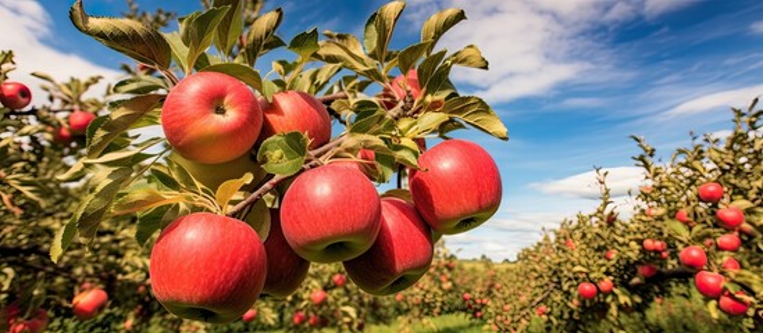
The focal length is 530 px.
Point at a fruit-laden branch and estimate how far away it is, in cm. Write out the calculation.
Position in the image: (281, 178)
Edges: (228, 214), (343, 138)
Size in pixels = sqrt((343 - 228)^2 + (214 - 138)^2) = 138 px
True size: about 10.1 cm
Depth = focal length * true size / size in pixels = 530 * 10.1 / 138 = 38.8 cm
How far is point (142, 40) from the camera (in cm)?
35.3
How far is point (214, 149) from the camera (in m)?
0.358
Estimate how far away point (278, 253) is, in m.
0.400
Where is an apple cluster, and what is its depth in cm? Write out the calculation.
Position in the image: (306, 208)
Edges: (164, 228), (495, 208)
Size in pixels = sqrt((495 - 164)^2 + (228 - 208)^2) = 332 px
True size: about 23.0 cm
Depth = focal length * true size / size in pixels = 530 * 23.0 / 332 = 36.7 cm
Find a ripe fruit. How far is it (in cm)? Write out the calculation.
Position in the image: (207, 268)
Edges: (149, 267), (266, 269)
Size in pixels = sqrt((266 - 149)^2 + (269 - 267)^2) = 117 px
True size: about 7.6 cm
Depth = focal length * true size / size in pixels = 530 * 7.6 / 117 = 34.4 cm
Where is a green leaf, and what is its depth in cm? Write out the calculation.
Position in the image: (121, 121)
Edges: (88, 150), (163, 95)
Size in pixels = sqrt((163 - 88)^2 + (150 - 95)^2) = 93 px
True size: about 6.2 cm
Depth = focal length * true size / size in pixels = 530 * 6.2 / 93 = 35.3 cm
